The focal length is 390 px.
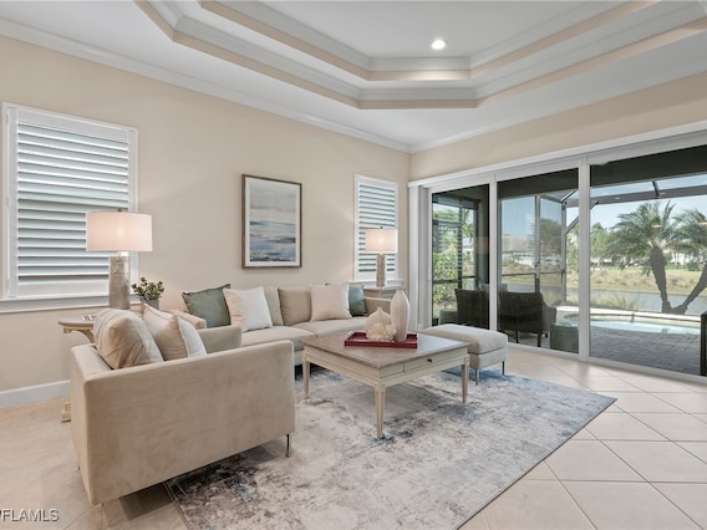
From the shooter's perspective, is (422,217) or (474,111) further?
(422,217)

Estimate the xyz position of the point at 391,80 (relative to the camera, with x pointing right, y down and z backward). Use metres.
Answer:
(0.42, -2.01, -4.21)

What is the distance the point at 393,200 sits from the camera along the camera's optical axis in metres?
6.04

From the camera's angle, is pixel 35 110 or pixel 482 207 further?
pixel 482 207

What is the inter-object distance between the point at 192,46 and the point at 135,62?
2.18 feet

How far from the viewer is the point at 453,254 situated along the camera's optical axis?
588cm

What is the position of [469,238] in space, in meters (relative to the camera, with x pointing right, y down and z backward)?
(1.72, -0.39, -5.65)

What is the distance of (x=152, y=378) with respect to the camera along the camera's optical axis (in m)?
1.80

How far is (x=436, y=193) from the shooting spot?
6.11 meters

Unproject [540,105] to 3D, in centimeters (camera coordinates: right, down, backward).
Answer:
(218, -186, -442)

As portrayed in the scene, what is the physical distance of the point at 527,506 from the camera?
181cm

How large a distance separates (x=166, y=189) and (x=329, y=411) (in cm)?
264

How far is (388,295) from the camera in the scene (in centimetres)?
538

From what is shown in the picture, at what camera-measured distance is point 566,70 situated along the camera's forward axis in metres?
3.77

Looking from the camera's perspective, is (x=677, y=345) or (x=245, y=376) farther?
(x=677, y=345)

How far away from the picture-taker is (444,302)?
6033mm

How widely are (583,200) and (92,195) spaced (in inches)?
196

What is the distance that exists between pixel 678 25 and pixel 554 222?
7.02 feet

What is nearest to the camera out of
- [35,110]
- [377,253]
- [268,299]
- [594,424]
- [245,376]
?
[245,376]

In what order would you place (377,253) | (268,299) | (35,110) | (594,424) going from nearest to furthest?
(594,424)
(35,110)
(268,299)
(377,253)

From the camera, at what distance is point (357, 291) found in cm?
481

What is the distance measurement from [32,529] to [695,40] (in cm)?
537

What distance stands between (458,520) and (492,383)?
199 cm
